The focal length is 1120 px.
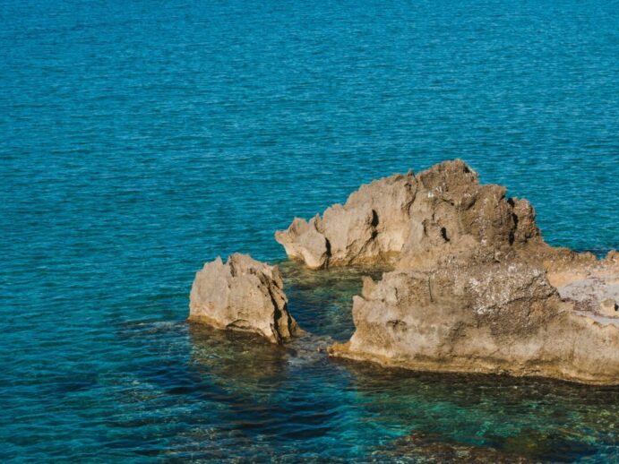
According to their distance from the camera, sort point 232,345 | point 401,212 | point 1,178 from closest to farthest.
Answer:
point 232,345
point 401,212
point 1,178

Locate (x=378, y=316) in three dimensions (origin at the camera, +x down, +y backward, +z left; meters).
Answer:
(3.48, -45.79, -2.83)

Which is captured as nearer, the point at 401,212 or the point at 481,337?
the point at 481,337

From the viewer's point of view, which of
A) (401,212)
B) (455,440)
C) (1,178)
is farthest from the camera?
(1,178)

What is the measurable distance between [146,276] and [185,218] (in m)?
11.1

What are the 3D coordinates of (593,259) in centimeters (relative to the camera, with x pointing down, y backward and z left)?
(126, -5154, -1315)

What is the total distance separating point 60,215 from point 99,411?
92.8ft

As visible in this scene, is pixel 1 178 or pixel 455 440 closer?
pixel 455 440

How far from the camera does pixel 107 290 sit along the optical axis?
185 feet

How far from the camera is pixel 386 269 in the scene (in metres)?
57.5

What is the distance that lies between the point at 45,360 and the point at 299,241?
15.8 meters

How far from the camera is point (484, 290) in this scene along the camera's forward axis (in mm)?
44906

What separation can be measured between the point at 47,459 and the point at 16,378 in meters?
7.40

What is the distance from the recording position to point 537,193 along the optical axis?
71.8 m

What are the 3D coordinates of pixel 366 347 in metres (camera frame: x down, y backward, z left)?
(4.81, -46.64, -2.40)

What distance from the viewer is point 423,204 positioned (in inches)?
2247

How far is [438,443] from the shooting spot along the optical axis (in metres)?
39.7

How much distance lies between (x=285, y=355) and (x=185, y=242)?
1829 centimetres

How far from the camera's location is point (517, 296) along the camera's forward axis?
1754 inches

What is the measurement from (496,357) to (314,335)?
8580 mm

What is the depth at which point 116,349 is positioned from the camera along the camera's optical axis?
161ft

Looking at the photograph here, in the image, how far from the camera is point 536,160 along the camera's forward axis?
7948 cm

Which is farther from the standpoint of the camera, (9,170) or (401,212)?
(9,170)
